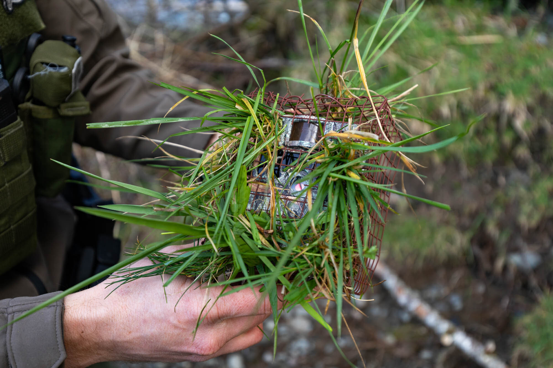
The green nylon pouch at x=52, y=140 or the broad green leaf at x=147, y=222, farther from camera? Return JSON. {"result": "green nylon pouch"}
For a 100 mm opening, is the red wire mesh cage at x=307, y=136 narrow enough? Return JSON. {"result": false}
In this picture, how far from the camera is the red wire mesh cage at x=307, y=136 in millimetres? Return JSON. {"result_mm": 456}
